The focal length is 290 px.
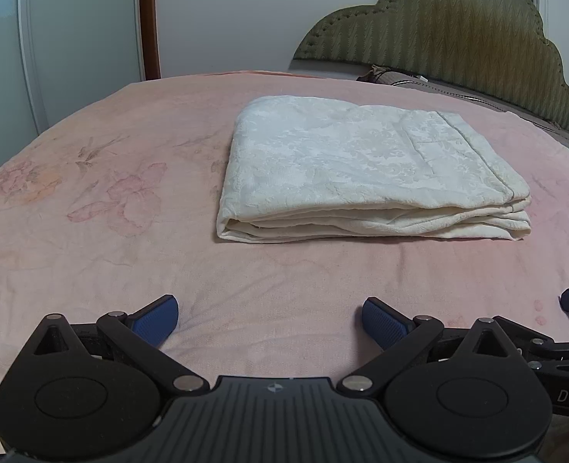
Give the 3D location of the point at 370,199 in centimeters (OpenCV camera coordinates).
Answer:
(5.5, -2.0, 17.8)

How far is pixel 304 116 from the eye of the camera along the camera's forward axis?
11.67 inches

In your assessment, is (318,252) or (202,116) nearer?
(318,252)

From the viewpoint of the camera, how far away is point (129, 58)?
109.7cm

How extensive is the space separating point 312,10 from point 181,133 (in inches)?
49.57

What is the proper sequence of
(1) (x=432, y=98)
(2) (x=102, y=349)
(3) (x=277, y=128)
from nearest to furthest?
1. (2) (x=102, y=349)
2. (3) (x=277, y=128)
3. (1) (x=432, y=98)

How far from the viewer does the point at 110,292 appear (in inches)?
6.46

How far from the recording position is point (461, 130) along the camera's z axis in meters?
0.278

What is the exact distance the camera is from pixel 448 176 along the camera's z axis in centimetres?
22.0

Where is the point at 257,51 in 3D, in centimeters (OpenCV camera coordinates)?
(-13.4, -92.5, 126.5)

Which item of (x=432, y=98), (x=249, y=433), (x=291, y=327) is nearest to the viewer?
(x=249, y=433)

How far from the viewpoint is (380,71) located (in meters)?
1.152

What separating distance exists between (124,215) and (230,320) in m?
0.141

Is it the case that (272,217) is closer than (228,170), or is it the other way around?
(272,217)

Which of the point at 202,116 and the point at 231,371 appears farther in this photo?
the point at 202,116

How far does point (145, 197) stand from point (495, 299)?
11.69 inches

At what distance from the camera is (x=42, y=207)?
8.67 inches

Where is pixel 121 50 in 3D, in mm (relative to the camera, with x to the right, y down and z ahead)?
(-772, -870, 1011)

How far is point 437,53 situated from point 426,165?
141.3cm

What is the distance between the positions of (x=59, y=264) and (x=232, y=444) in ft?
0.701

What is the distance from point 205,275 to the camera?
17.5 cm

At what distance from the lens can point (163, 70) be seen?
133.3 centimetres

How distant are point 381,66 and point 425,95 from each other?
0.738 m
